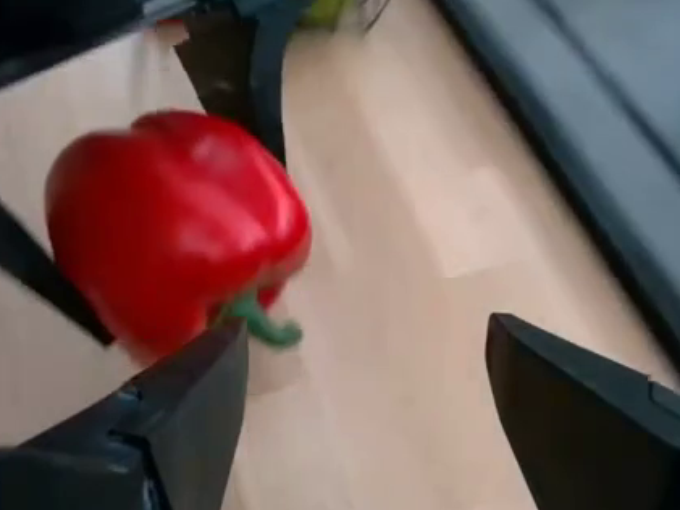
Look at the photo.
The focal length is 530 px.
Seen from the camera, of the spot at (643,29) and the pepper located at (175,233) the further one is the spot at (643,29).
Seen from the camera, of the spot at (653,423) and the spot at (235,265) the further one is the spot at (235,265).
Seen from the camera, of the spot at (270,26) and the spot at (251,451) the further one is the spot at (251,451).
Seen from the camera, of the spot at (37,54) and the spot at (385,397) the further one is the spot at (385,397).
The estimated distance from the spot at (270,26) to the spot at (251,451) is 7.1 inches.
